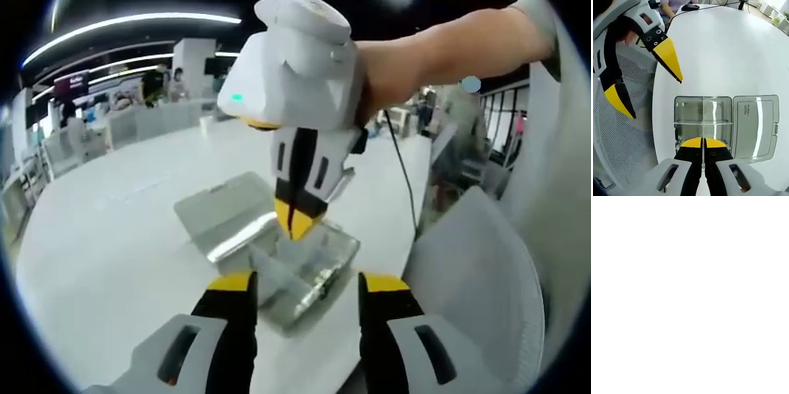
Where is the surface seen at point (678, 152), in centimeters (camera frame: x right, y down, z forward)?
(-1.3, 5.2, 7.1)

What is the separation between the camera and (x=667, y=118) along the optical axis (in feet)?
0.70

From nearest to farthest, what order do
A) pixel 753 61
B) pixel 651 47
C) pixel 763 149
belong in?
1. pixel 651 47
2. pixel 763 149
3. pixel 753 61

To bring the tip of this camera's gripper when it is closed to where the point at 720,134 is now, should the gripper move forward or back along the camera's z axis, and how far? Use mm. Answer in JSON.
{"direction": "forward", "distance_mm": 68}

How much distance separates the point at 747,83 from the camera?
20.8cm

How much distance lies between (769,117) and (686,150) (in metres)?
0.19

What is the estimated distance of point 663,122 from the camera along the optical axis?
0.701 ft

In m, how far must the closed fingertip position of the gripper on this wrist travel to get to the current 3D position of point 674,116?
0.07

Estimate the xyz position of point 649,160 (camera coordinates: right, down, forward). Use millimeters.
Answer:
(-138, 194, 197)

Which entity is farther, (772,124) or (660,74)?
(660,74)

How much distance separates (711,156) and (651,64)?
0.908 ft

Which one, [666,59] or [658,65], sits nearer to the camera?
[666,59]

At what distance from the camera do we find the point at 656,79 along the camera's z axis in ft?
0.77

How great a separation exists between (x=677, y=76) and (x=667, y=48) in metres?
0.03

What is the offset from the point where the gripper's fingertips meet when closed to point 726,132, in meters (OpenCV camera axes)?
(0.056, 0.022, 0.053)

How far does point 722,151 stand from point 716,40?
12.12 inches

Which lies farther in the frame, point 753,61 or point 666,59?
point 753,61

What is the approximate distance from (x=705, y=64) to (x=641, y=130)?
0.27 m

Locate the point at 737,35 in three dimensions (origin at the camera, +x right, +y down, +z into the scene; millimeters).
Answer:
(176, -250, 237)

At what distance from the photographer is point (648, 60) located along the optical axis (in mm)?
226

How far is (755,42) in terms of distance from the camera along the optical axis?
0.23 meters

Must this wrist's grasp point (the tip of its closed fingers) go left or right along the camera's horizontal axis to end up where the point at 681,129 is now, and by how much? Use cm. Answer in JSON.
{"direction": "left", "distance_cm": 4.9}

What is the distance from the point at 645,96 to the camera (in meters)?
0.24

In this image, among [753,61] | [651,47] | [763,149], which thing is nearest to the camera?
[651,47]

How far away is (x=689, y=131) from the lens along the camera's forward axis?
0.20m

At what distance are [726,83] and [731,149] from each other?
166 millimetres

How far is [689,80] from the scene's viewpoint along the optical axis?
0.22 meters
